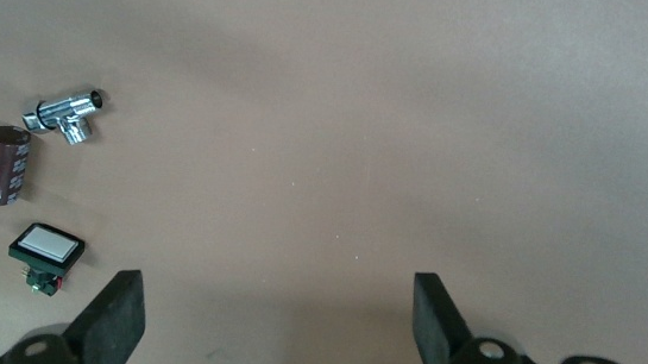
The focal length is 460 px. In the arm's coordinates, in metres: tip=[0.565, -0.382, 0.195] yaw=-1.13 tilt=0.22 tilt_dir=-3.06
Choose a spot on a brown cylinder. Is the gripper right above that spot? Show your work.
Brown cylinder: at (6, 149)
Where the gripper would land: (314, 128)
Error right in the image: about -0.240 m
Error up in the image: about -0.013 m
Image right, in the arm's axes = (cos(yaw), sin(yaw)) = (cos(-1.13), sin(-1.13)) = (0.427, -0.904)
Image up, in the arm's axes = (-sin(yaw), cos(yaw)) = (0.904, 0.427)
Move = error right * image right + error up * image up = -0.240 * (0.427, -0.904) + (-0.013) * (0.904, 0.427) = (-0.114, 0.211) m
Goal = tip + move = (0.565, -0.382) + (-0.114, 0.211) = (0.451, -0.171) m
Length of the move = sqrt((-0.114)^2 + 0.211^2) = 0.240 m
Lined up (within 0.02 m)? 0.240 >= 0.02, so no
